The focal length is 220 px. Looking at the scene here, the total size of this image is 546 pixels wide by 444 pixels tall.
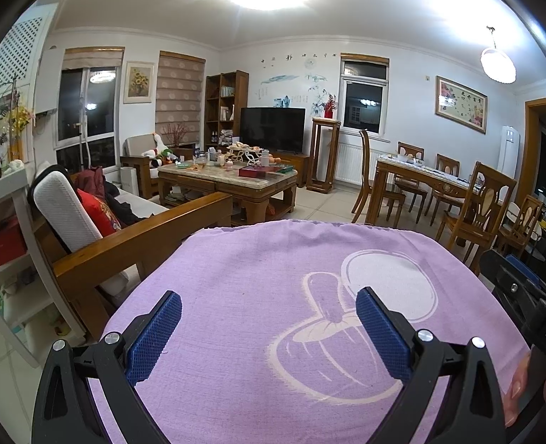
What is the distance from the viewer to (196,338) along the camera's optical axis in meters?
0.19

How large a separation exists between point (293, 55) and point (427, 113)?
2.45m

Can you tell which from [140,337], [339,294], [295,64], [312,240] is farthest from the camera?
[295,64]

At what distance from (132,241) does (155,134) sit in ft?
10.13

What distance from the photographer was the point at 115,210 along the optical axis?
95.7cm

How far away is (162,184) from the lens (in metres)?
2.26

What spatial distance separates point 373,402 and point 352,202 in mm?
2970

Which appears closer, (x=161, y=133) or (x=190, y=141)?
(x=161, y=133)

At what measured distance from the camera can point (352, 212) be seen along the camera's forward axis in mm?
2536

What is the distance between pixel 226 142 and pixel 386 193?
2856mm

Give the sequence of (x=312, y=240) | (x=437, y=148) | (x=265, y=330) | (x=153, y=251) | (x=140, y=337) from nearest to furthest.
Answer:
(x=140, y=337), (x=265, y=330), (x=312, y=240), (x=153, y=251), (x=437, y=148)

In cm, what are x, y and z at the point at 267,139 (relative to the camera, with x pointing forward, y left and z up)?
(351.7, 9.2, 138.1)

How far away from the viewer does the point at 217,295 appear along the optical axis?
25.3 cm

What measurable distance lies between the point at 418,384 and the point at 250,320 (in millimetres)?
207

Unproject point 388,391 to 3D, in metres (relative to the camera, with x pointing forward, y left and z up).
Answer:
(0.140, -0.111, -0.159)

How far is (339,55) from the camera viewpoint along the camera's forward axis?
274.5 centimetres

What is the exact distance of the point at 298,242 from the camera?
370 millimetres

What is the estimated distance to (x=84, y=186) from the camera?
905 mm

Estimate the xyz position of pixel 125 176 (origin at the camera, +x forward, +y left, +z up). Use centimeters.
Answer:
(252.1, 205.8, 66.0)

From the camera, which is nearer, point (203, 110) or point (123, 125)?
point (123, 125)

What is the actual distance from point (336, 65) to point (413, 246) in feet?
12.15

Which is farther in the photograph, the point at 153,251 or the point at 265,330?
the point at 153,251

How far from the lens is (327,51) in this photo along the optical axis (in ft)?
9.19
